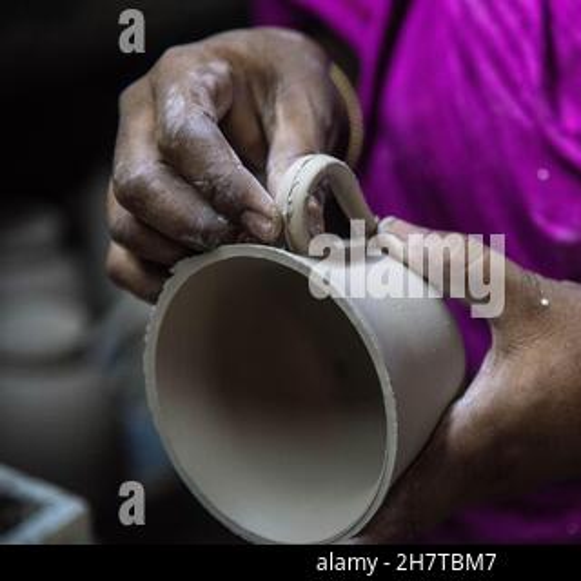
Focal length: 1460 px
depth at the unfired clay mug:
50.6 cm
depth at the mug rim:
41.8 cm
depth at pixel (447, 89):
54.6 cm
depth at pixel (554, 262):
51.9 cm
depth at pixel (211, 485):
46.4 cm
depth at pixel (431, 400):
44.3 cm
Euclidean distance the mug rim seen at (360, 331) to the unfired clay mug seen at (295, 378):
9.4 cm
